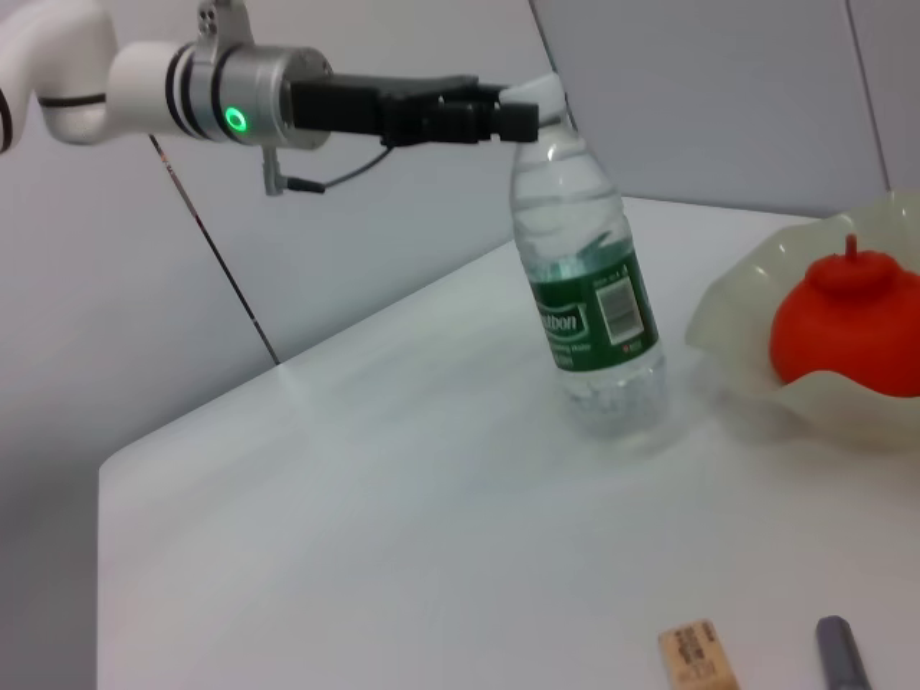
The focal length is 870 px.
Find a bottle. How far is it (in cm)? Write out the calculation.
Position in the image: (572, 236)
Opposite edges: (527, 84), (632, 432)
Size in the image = sqrt((632 - 527)**2 + (432 - 84)**2) = 363 px
True size ~ 20.0 cm
Depth = focal length * true size / size in the image = 870 * 20.0 / 363 = 47.9 cm
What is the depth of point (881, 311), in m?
0.433
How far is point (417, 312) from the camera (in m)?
0.871
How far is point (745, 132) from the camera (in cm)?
72.2
